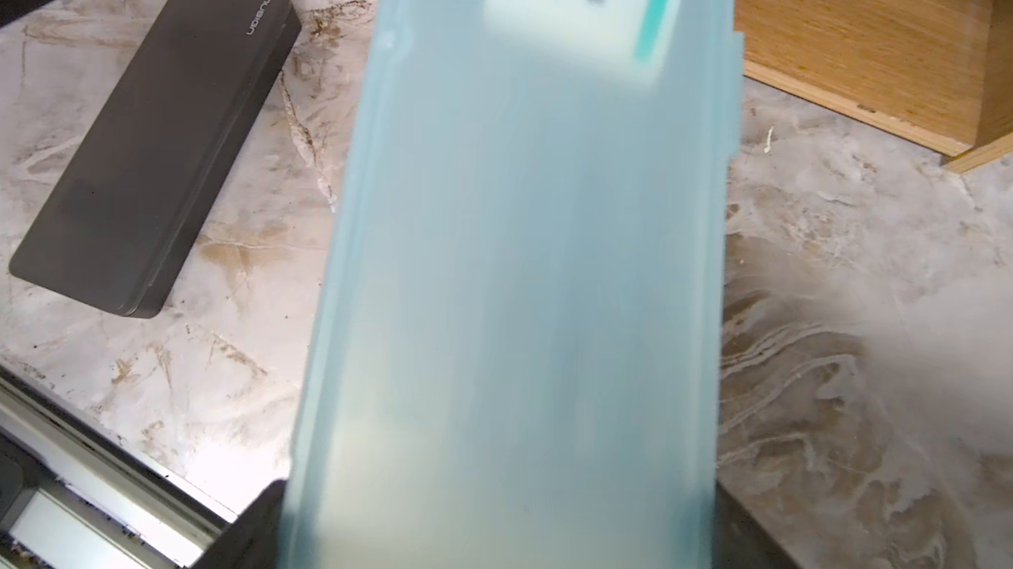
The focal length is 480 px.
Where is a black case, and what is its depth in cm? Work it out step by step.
Location: (106, 244)
Opposite edges: (102, 109), (227, 172)
Size in pixels = √((227 - 102)² + (172 - 109)²) = 140 px
Actual size ≈ 7.5 cm
Depth = focal length × actual size / size in pixels = 480 × 7.5 / 140 = 25.7 cm
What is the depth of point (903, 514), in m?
0.240
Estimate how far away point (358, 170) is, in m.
0.088
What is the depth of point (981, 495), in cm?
24.3
